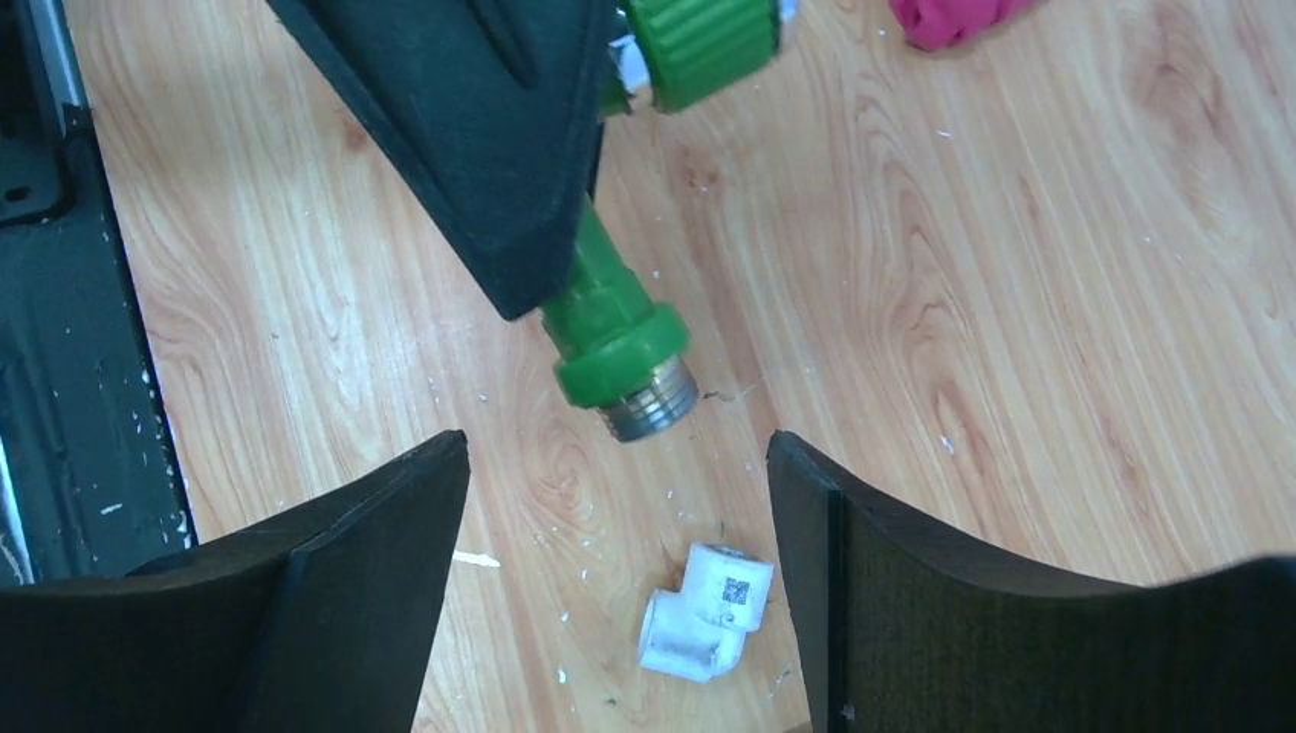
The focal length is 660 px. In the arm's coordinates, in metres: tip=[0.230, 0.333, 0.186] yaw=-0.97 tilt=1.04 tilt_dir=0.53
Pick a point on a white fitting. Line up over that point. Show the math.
White fitting: pixel (699, 619)
Going straight down, the gripper lands at: (616, 448)
Gap right in the image ≈ 0.045 m
Gap up in the image ≈ -0.066 m
Image right, in the arm's axes = (cos(yaw), sin(yaw)) = (cos(-0.97), sin(-0.97)) = (0.565, -0.825)
Image up, in the arm's axes = (-sin(yaw), cos(yaw)) = (0.825, 0.565)
Move = gap right × image right + gap up × image up = 0.045 × (0.565, -0.825) + (-0.066) × (0.825, 0.565) = (-0.029, -0.074) m
Goal = tip + move = (0.230, 0.333) + (-0.029, -0.074) = (0.201, 0.259) m
Length of the move = √((-0.029)² + (-0.074)²) = 0.079 m
Already lined up (within 0.02 m)? 0.079 ≥ 0.02, so no
